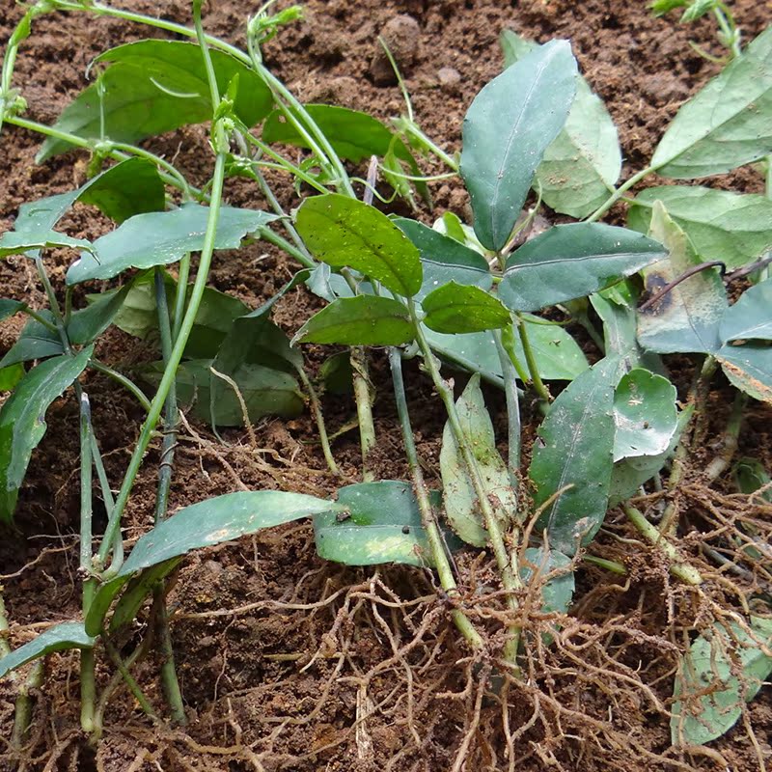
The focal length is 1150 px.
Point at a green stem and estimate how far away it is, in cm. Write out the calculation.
Position in the image: (172, 358)
Endpoints: (102, 561), (215, 129)
Apparent size = √((215 - 102)² + (561 - 129)²) = 447 px
Physical size ≈ 12.3 cm
Distance = focal length × physical size / apparent size = 1150 × 12.3 / 447 = 31.6 cm
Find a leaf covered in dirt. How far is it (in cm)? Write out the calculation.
Position in the image: (577, 457)
Endpoints: (560, 550), (602, 359)
Apparent size = √((602 - 560)² + (550 - 359)²) = 196 px
Physical size ≈ 5.6 cm
Distance = focal length × physical size / apparent size = 1150 × 5.6 / 196 = 32.9 cm
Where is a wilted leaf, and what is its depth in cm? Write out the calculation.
Position in the image: (486, 466)
Endpoints: (473, 375), (479, 545)
Apparent size = √((479 - 473)² + (545 - 375)²) = 170 px
Physical size ≈ 5.0 cm
Distance = focal length × physical size / apparent size = 1150 × 5.0 / 170 = 33.8 cm
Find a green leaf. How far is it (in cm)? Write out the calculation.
Position in the image: (204, 535)
Endpoints: (86, 618), (325, 500)
Apparent size = √((325 - 86)² + (618 - 500)²) = 267 px
Physical size ≈ 6.7 cm
Distance = focal length × physical size / apparent size = 1150 × 6.7 / 267 = 28.9 cm
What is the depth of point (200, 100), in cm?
40.5
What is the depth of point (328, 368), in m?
0.384
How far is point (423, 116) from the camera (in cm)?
46.2
